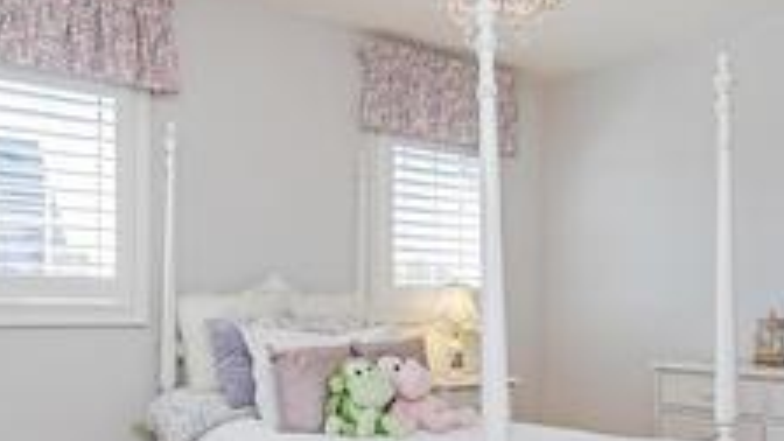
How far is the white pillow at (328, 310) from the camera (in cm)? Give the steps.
Opposite edges: (292, 315), (365, 315)
Real span ≈ 34.4 cm
Span in pixels = 365 − 292 = 73 px
Focal length ≈ 830 px
Distance from the camera = focal length × real span / span in pixels = 830 × 34.4 / 73 = 391.1 cm
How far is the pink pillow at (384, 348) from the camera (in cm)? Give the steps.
Opposite edges: (351, 343), (425, 351)
Real span ≈ 30.2 cm
Span in pixels = √((425 − 351)² + (351 − 343)²) = 74 px
Distance from the camera = focal length × real span / span in pixels = 830 × 30.2 / 74 = 338.7 cm
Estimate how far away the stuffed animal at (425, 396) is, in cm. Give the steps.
Opposite edges: (384, 416), (476, 416)
Real span ≈ 34.0 cm
Span in pixels = 476 − 384 = 92 px
Distance from the camera = focal length × real span / span in pixels = 830 × 34.0 / 92 = 306.7 cm
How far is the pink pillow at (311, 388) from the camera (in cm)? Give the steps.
Opposite edges: (310, 345), (310, 432)
Real span ≈ 31.7 cm
Span in pixels = 432 − 345 = 87 px
Distance from the camera = focal length × real span / span in pixels = 830 × 31.7 / 87 = 302.4 cm
